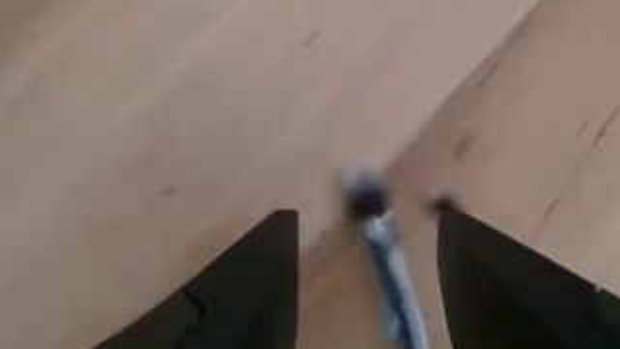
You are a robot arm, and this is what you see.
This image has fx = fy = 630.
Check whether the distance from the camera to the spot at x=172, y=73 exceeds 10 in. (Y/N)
N.
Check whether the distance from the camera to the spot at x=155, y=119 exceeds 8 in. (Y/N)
N.
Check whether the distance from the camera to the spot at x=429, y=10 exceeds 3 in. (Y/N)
Y.
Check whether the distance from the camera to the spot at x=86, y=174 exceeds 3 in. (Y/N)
Y.
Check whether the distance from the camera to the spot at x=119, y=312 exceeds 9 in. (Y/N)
N.
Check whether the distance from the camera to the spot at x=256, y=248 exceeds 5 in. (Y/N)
N.
